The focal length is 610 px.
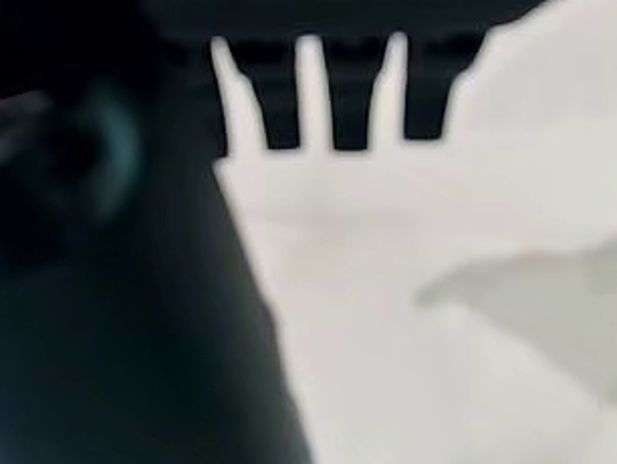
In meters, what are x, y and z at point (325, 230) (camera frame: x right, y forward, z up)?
(0.011, 0.388, 0.002)

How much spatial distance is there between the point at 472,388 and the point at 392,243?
0.09 metres

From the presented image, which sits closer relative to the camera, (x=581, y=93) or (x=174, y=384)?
(x=174, y=384)

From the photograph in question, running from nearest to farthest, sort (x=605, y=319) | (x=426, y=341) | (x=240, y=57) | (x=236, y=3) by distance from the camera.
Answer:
(x=236, y=3) → (x=240, y=57) → (x=605, y=319) → (x=426, y=341)

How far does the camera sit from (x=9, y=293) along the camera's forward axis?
0.211 feet

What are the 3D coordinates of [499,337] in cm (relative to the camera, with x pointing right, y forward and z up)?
(9.1, 29.2, -4.9)

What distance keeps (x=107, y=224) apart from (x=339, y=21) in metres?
0.03

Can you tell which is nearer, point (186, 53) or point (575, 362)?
point (186, 53)

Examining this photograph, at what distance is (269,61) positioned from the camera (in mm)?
104

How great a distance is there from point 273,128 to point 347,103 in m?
0.02

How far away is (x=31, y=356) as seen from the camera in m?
0.07

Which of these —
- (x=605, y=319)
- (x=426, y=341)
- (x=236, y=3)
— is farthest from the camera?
(x=426, y=341)

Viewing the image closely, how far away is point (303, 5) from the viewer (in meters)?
0.07

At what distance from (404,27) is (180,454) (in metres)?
0.06

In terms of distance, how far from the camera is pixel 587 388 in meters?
0.26

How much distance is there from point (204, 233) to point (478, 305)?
0.25m

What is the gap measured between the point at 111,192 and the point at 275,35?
1.07 inches

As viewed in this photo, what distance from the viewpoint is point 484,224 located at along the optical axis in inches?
12.30

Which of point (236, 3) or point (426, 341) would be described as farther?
point (426, 341)

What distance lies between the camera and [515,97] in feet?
1.06

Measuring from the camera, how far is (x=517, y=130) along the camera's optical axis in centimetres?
31.5

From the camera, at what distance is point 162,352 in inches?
2.98

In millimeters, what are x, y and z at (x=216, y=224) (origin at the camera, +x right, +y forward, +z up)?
(-12, 79, 1)
